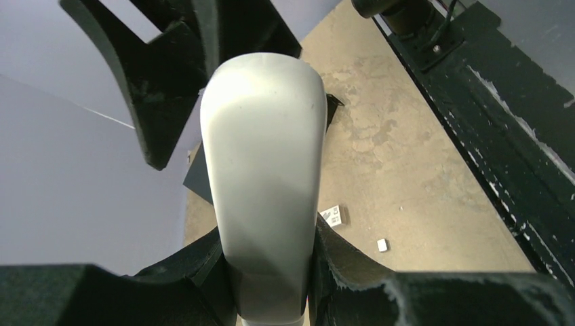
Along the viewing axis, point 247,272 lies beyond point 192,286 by 0.024 meters.
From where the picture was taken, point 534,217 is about 0.290 meters away.
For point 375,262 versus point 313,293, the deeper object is point 313,293.
